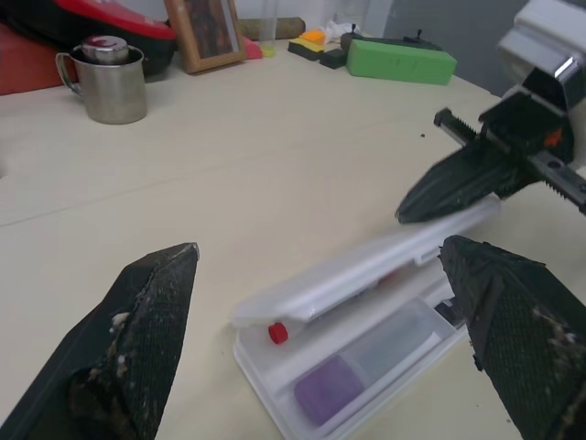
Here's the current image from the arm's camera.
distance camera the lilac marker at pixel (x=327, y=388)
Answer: 242 mm.
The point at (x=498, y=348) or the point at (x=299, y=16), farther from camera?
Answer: The point at (x=299, y=16).
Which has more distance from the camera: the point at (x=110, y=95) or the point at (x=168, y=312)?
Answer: The point at (x=110, y=95).
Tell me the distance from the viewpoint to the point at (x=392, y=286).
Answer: 314 mm.
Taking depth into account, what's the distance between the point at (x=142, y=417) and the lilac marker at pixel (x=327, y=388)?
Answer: 199 mm.
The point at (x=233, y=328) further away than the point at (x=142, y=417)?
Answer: Yes.
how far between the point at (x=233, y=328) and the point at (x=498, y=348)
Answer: 219 mm.
